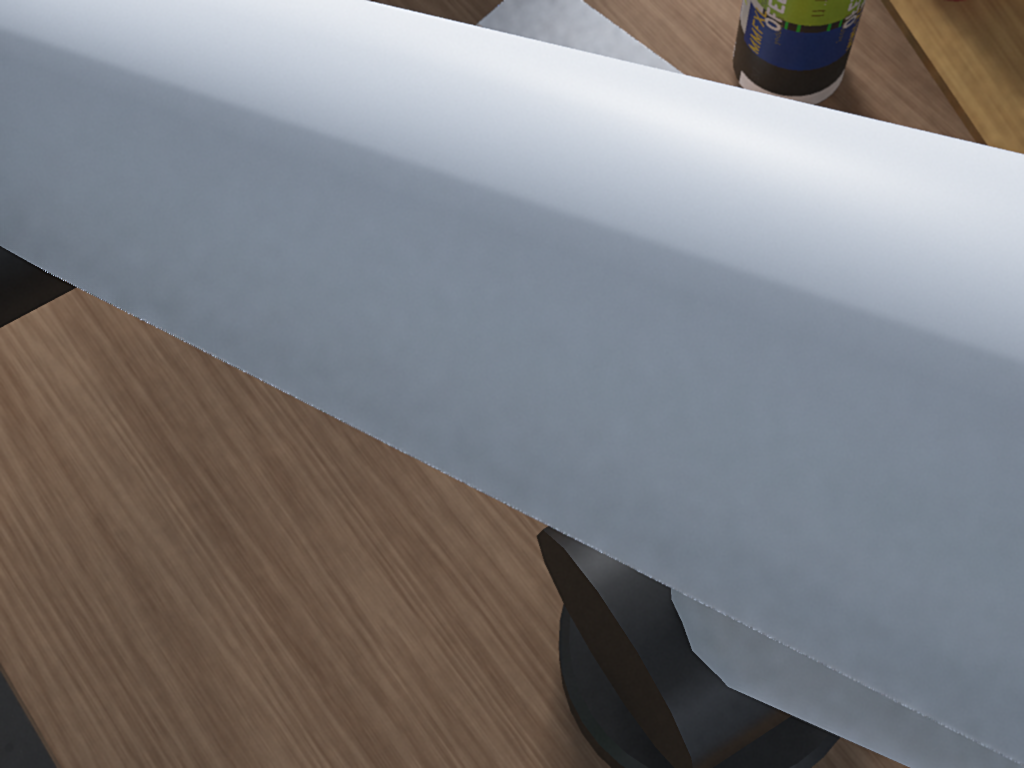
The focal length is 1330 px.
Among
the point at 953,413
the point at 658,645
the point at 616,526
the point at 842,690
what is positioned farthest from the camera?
the point at 658,645

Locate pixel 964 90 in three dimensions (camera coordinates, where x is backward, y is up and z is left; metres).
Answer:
(-0.627, 0.138, -0.213)

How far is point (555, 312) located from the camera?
6.27 inches

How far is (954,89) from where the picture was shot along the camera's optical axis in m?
0.628

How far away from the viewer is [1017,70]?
0.630 m

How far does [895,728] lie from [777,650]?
0.053 m

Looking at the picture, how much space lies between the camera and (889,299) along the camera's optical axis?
13.7cm

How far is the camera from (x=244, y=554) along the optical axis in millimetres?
559

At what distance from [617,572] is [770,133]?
233 millimetres

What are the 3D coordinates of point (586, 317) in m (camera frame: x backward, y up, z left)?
(-0.157, 0.008, -0.009)

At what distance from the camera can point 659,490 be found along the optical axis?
0.154m

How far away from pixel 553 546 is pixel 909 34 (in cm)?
37.0

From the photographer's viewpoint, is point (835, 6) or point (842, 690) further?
point (835, 6)

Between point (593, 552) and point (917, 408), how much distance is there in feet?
0.839

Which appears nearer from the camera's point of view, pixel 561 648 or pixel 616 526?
pixel 616 526

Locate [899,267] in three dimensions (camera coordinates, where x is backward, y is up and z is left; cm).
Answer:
(-13.9, 1.2, -4.0)

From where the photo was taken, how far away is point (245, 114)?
195 mm

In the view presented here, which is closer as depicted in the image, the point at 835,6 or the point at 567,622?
the point at 567,622

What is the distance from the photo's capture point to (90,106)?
0.710 feet

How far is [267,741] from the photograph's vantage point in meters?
0.527

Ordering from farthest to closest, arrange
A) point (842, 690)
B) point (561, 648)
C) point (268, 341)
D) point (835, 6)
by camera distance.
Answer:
point (835, 6) → point (561, 648) → point (842, 690) → point (268, 341)

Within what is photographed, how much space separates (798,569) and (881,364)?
0.96 inches
